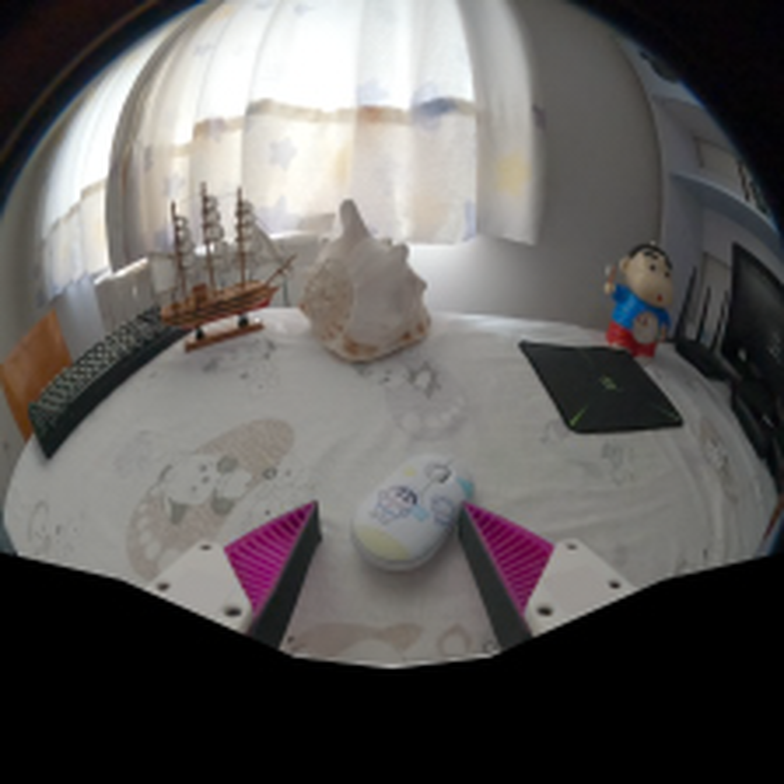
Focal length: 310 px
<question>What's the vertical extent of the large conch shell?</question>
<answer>15.1 cm</answer>
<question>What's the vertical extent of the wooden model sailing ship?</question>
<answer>18.5 cm</answer>
